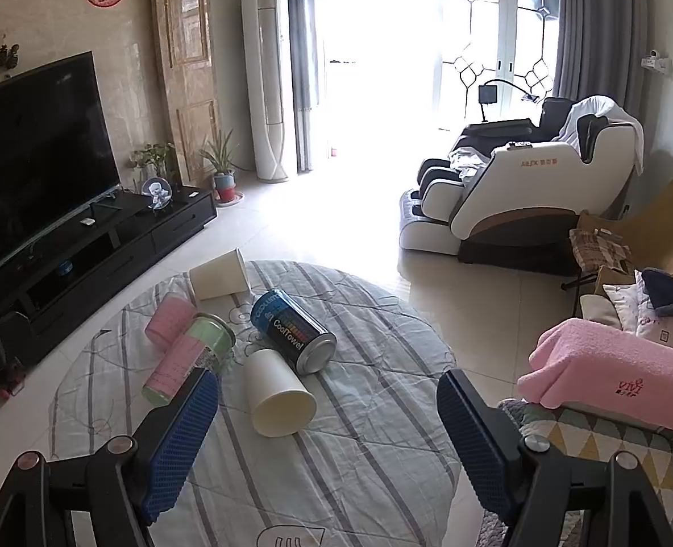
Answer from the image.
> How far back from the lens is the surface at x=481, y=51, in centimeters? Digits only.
210.8
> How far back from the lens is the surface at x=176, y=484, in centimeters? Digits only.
7.3
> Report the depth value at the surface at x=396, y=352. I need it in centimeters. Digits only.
45.7
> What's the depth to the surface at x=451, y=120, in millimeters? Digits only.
2538
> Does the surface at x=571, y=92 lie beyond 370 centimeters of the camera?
No.
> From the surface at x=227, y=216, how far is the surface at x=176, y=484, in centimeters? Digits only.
237.8
